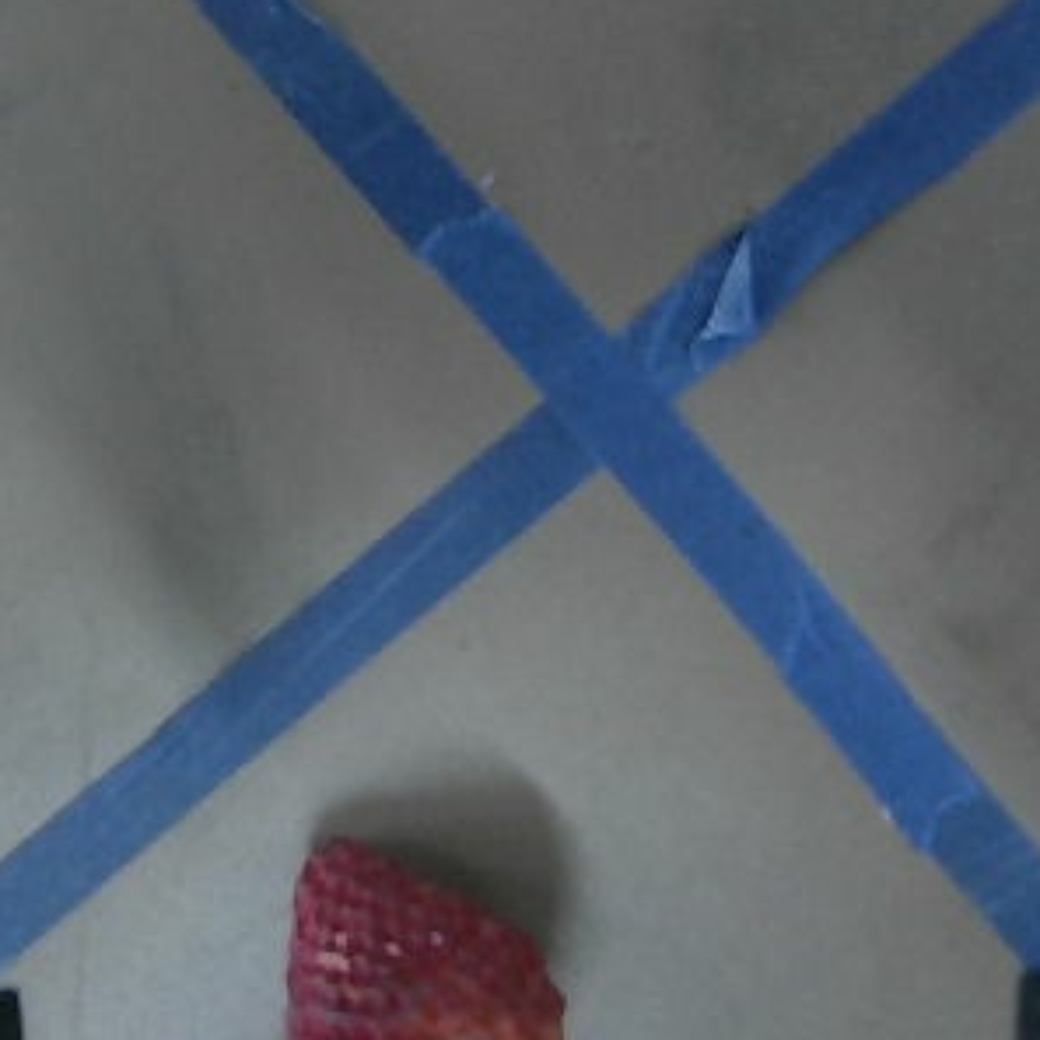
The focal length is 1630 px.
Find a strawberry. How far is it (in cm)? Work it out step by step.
Location: (425, 1003)
Edges: (288, 1032), (562, 1032)
Span in pixels = 562 - 288 = 274 px
True span: about 2.9 cm
Distance from the camera = focal length * true span / span in pixels = 1630 * 2.9 / 274 = 17.3 cm
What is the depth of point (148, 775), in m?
0.191
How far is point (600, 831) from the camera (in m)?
0.190
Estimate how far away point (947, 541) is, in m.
0.183
